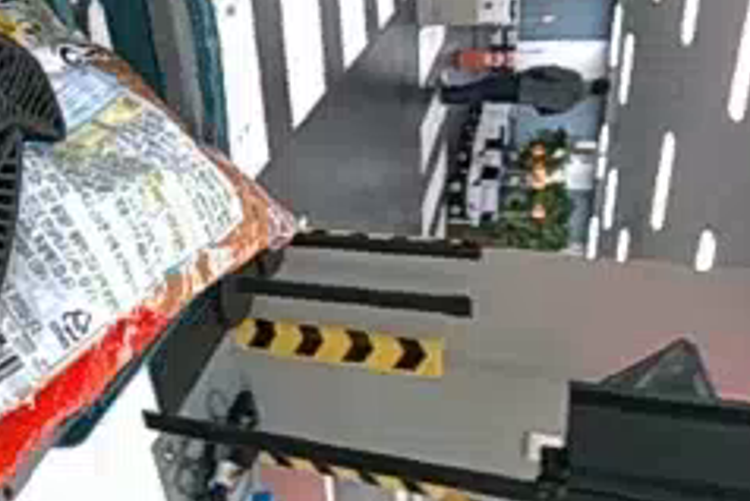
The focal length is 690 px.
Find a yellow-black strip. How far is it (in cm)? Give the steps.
Position in the image: (329, 345)
Opposite edges: (237, 334), (443, 360)
Apparent size = √((443 - 237)² + (360 - 334)²) = 208 px
Real size ≈ 78.3 cm
Distance = focal length · real size / apparent size = 690 · 78.3 / 208 = 259.7 cm
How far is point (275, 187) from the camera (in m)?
2.966
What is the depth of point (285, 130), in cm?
301.8
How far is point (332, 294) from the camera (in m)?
2.395
